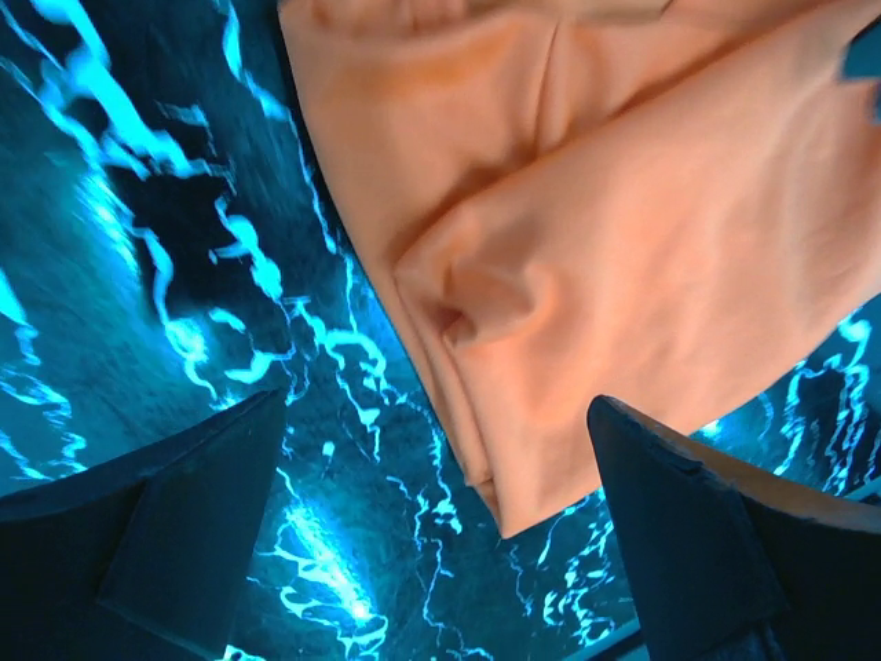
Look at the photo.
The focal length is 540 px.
Q: Let me know the depth of the cloth at (595, 198). Reply in plain English.
A: The distance from the camera to the cloth at (595, 198) is 17.2 cm.
Q: how much to nudge the hand left or right for the cloth at (595, 198)
Reply in plain English.
A: The left/right displacement of the cloth at (595, 198) relative to the tool tip is 5.1 cm right.
